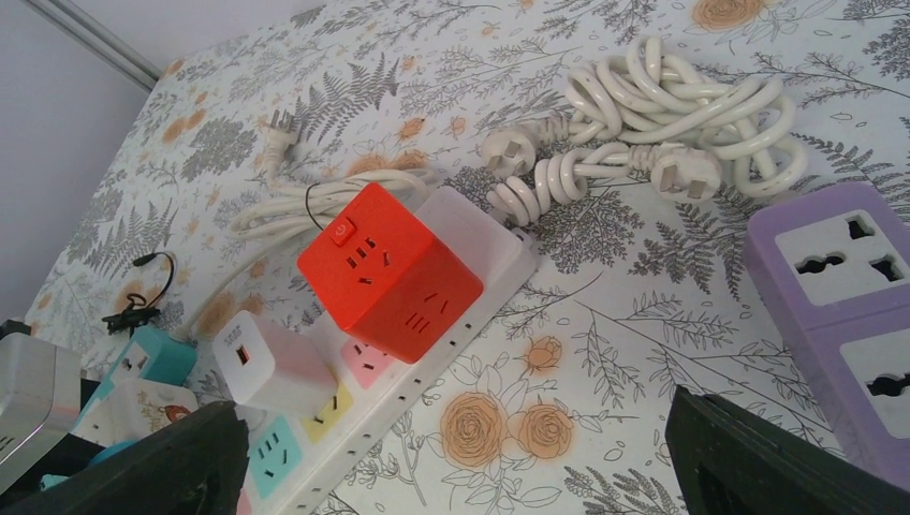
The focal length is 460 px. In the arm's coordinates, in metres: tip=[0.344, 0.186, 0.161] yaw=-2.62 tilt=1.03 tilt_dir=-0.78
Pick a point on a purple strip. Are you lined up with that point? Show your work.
Purple strip: at (848, 279)
Spot straight below the gripper: (600, 482)
Offset right in the image: about 0.110 m
Offset up in the image: about 0.066 m
Image right, in the arm's axes = (cos(yaw), sin(yaw)) = (cos(-2.62), sin(-2.62)) = (-0.867, -0.498)
Image up, in the arm's axes = (-sin(yaw), cos(yaw)) = (0.498, -0.867)
Move = offset right * image right + offset up * image up = 0.110 * (-0.867, -0.498) + 0.066 * (0.498, -0.867) = (-0.063, -0.112) m
Target = tip + move = (0.344, 0.186) + (-0.063, -0.112) = (0.281, 0.074) m
Distance to move = sqrt((-0.063)^2 + (-0.112)^2) = 0.129 m
Lined up (within 0.02 m)? 0.129 >= 0.02, so no
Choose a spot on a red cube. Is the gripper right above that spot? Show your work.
Red cube: at (386, 274)
Spot straight below the gripper: (600, 482)
Offset right in the image: about -0.064 m
Offset up in the image: about 0.079 m
Image right, in the arm's axes = (cos(yaw), sin(yaw)) = (cos(-2.62), sin(-2.62)) = (-0.867, -0.498)
Image up, in the arm's axes = (-sin(yaw), cos(yaw)) = (0.498, -0.867)
Move = offset right * image right + offset up * image up = -0.064 * (-0.867, -0.498) + 0.079 * (0.498, -0.867) = (0.095, -0.037) m
Target = tip + move = (0.344, 0.186) + (0.095, -0.037) = (0.439, 0.149) m
Distance to move = sqrt(0.095^2 + (-0.037)^2) = 0.102 m
Lined up (within 0.02 m)? 0.102 >= 0.02, so no
